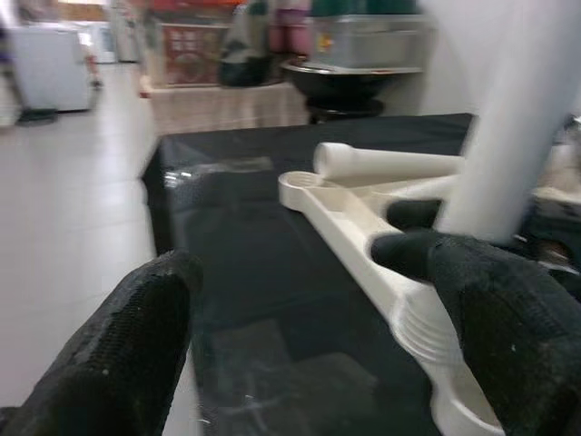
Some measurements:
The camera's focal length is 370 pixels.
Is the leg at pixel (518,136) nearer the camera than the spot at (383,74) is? Yes.
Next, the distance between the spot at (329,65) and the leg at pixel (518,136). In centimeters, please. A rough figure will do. 96 centimetres.
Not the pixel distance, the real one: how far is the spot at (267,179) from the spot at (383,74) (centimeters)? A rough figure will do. 62 centimetres.
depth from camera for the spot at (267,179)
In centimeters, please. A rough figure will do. 57 centimetres.
